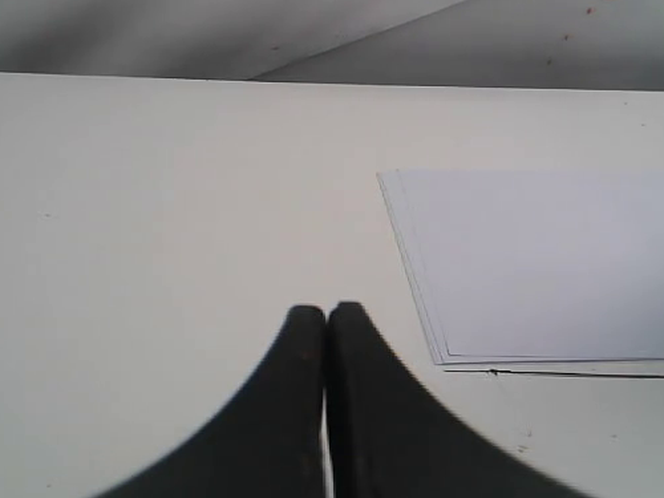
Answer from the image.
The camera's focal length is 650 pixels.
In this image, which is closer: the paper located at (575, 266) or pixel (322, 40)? paper located at (575, 266)
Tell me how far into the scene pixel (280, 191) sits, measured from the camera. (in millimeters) 510
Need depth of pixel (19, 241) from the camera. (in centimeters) 44.0
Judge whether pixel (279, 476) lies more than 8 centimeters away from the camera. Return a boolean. False
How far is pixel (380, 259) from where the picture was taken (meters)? 0.451
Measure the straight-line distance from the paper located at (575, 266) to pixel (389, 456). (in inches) 16.6
